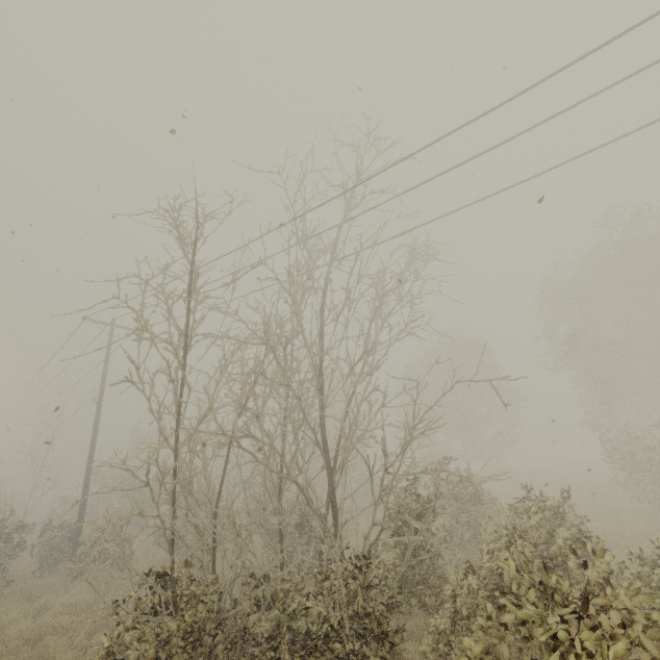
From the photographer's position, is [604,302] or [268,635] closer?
[268,635]

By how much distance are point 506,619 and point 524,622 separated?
99 cm

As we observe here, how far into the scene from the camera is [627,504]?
18.3m

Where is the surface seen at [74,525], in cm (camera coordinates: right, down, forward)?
(-1261, 964, 1640)

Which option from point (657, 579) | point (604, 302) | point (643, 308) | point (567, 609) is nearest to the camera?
point (567, 609)

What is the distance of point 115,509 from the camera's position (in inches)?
870

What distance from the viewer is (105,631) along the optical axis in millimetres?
9238

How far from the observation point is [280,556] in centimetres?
734

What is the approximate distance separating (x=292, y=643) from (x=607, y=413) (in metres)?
25.3

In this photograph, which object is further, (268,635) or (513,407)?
(513,407)

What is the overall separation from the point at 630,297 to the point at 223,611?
27600 millimetres

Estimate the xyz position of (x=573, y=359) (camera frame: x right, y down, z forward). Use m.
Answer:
(15.36, 1.90, 21.07)

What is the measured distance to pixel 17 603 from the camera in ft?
39.8

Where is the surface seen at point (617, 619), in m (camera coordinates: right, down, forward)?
(2.42, 2.44, 2.80)

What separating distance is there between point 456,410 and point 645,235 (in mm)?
18997

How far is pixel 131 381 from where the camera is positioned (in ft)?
19.6

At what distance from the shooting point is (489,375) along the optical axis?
103 feet

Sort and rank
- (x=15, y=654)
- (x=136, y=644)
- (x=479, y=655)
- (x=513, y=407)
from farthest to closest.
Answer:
(x=513, y=407) > (x=15, y=654) > (x=136, y=644) > (x=479, y=655)

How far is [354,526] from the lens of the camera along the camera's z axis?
17.9m

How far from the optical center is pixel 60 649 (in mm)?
8581

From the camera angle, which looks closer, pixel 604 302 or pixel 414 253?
pixel 414 253
